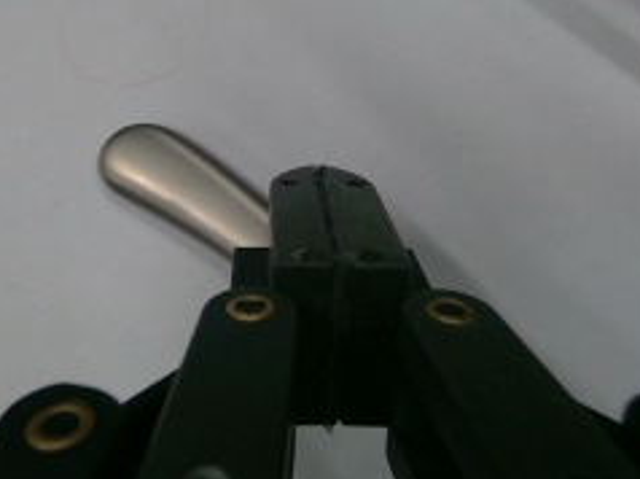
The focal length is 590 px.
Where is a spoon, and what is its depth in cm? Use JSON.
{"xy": [178, 181], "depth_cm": 13.0}
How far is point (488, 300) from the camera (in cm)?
11.2
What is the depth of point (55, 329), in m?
0.120
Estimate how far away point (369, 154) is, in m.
0.127
